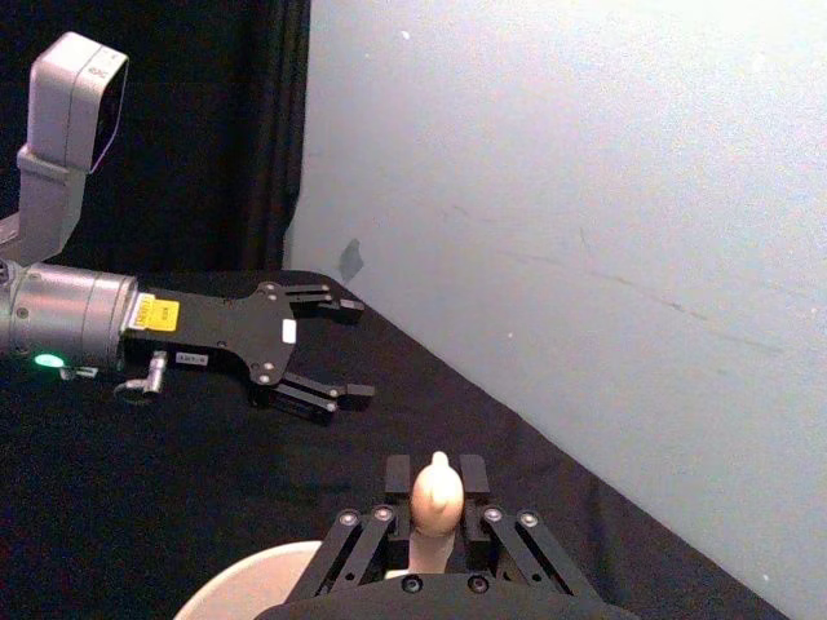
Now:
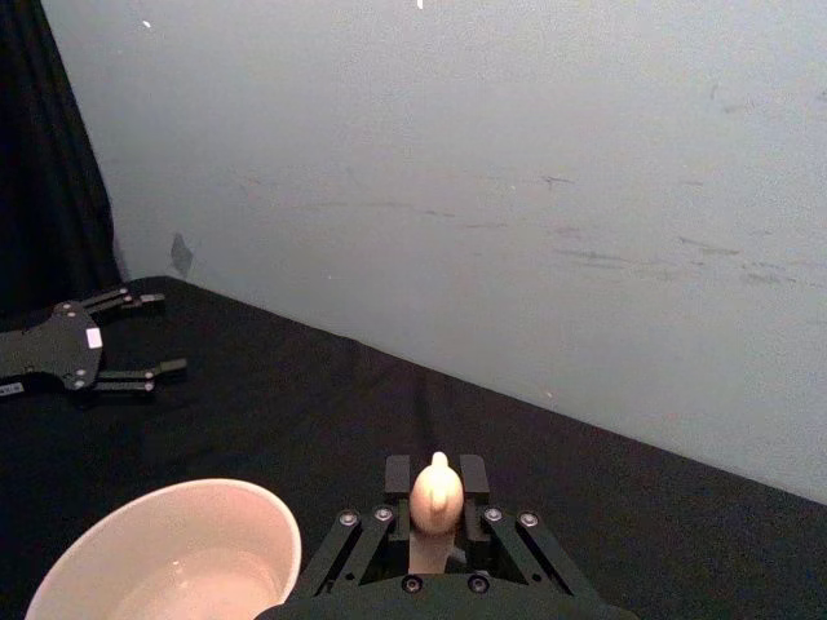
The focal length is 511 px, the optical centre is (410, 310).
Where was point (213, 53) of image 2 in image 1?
[466, 74]
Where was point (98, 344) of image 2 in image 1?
[292, 340]
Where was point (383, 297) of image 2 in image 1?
[569, 378]
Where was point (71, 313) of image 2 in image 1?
[273, 296]
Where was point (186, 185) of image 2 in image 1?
[384, 195]
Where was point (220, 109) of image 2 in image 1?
[451, 130]
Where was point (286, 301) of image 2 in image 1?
[448, 343]
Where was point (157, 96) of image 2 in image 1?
[387, 103]
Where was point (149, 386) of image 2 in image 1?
[331, 407]
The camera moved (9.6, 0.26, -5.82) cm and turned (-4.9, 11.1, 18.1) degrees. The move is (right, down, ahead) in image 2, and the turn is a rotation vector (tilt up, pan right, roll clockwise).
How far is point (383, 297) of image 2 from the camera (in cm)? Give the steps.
In image 1: (569, 378)
Lens distortion: small
With the camera's turn undone = (569, 378) rotated by (4.9, -11.1, -18.1) degrees = (472, 297)
Parallax in x = 472 - 383 = 89 px
Pixels from centre = 472 - 410 = 62 px
Depth = (focal length * move right - pixels from centre * move ahead) / parallax = (511 * 9.6 - 62 * (-5.82)) / 89 = (4905.6 - (-360.84)) / 89 = 5266.44 / 89 = 59.2 cm
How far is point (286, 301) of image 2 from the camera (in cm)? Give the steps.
In image 1: (448, 343)
Lens distortion: small
With the camera's turn undone = (448, 343) rotated by (4.9, -11.1, -18.1) degrees = (352, 302)
Parallax in x = 352 - 286 = 66 px
Pixels from centre = 352 - 410 = -58 px
Depth = (focal length * move right - pixels from centre * move ahead) / parallax = (511 * 9.6 - (-58) * (-5.82)) / 66 = (4905.6 - 337.56) / 66 = 4568.04 / 66 = 69.2 cm
